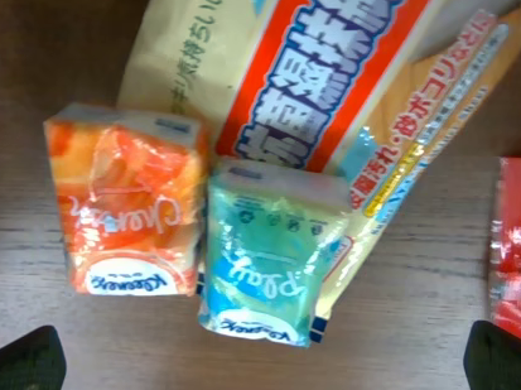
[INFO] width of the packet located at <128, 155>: 0.051 m
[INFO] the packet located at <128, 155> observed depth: 0.141 m
